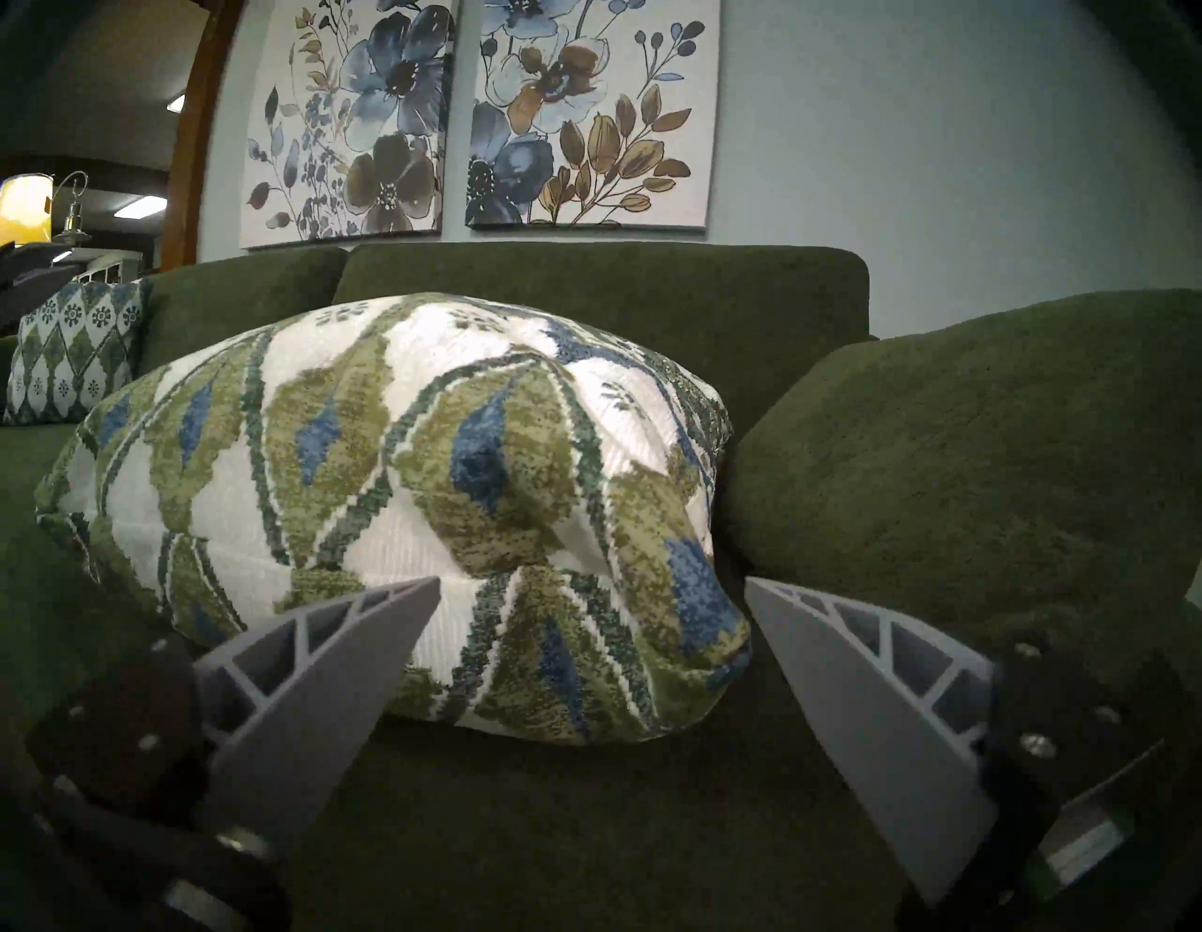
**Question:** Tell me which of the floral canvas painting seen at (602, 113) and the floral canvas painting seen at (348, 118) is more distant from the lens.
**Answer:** The floral canvas painting seen at (348, 118)

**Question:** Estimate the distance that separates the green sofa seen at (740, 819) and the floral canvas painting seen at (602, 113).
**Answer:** Approx. 1.274 m

